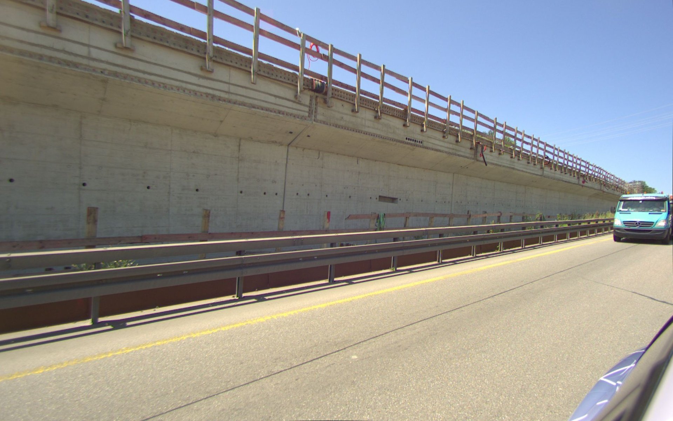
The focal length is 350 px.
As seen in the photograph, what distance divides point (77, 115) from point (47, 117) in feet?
1.66

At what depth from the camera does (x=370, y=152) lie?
12556 mm

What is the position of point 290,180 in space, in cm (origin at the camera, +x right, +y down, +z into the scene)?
(-127, -77, 1066)

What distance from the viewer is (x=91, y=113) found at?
724cm

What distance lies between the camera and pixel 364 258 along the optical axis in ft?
23.5

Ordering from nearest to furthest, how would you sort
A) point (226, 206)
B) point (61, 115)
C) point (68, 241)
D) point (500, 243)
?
point (68, 241)
point (61, 115)
point (226, 206)
point (500, 243)

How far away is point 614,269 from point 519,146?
1269cm

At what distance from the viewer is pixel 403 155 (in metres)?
13.7

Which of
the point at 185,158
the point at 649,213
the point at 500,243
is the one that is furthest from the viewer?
the point at 649,213

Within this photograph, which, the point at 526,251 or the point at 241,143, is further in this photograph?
the point at 526,251

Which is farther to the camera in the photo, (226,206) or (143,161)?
(226,206)

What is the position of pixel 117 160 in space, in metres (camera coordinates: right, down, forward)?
(-4.69, -0.97, 7.62)

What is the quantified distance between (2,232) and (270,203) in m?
5.74

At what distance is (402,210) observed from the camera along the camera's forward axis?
570 inches

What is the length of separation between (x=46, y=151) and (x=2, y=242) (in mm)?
1803

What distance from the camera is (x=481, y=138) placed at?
16499 millimetres

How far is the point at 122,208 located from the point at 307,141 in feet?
17.3

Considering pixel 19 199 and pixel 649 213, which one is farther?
pixel 649 213

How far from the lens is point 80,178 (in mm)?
7164

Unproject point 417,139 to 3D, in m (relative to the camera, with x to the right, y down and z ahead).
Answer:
(3.26, -2.46, 13.27)

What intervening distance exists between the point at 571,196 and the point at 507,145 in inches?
714

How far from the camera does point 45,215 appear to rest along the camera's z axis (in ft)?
22.4

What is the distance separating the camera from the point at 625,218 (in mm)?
16098
